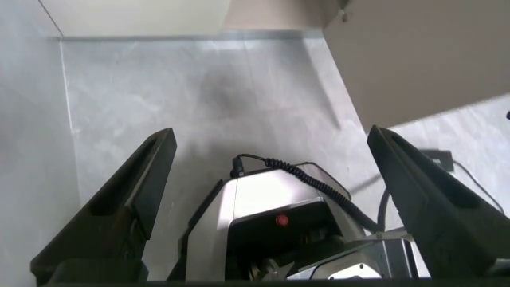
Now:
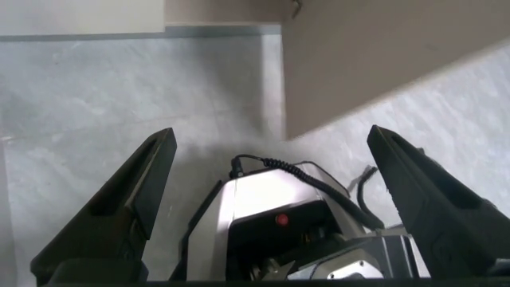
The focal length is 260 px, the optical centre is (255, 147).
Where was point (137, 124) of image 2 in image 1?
[189, 121]
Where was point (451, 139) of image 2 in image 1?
[474, 143]
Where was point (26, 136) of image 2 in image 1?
[92, 130]
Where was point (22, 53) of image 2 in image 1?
[89, 52]
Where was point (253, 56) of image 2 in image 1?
[293, 59]
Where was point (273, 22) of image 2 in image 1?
[316, 28]
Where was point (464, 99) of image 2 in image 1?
[488, 104]
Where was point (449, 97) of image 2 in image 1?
hidden
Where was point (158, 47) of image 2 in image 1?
[208, 49]
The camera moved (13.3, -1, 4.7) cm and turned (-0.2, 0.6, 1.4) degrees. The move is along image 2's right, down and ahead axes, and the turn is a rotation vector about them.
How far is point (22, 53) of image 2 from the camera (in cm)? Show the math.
Same point in image 1: (89, 52)
Lens distortion: small
Without the rotation = (89, 52) rotated by (0.2, -0.6, -1.4) degrees = (83, 54)
Disparity in x = 83 - 22 = 61 px
Pixels from centre = 83 - 255 = -172 px
Depth = (focal length · move right - pixels from centre · move ahead) / disparity = (260 · 13.3 - (-172) · 4.7) / 61 = (3458 - (-808.4)) / 61 = 4266.4 / 61 = 69.9 cm
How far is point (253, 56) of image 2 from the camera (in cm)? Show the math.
Same point in image 1: (293, 59)
Lens distortion: small
Without the rotation = (293, 59) rotated by (0.2, -0.6, -1.4) degrees = (288, 57)
Disparity in x = 288 - 253 = 35 px
Pixels from centre = 288 - 255 = 33 px
Depth = (focal length · move right - pixels from centre · move ahead) / disparity = (260 · 13.3 - 33 · 4.7) / 35 = (3458 - 155.1) / 35 = 3302.9 / 35 = 94.4 cm
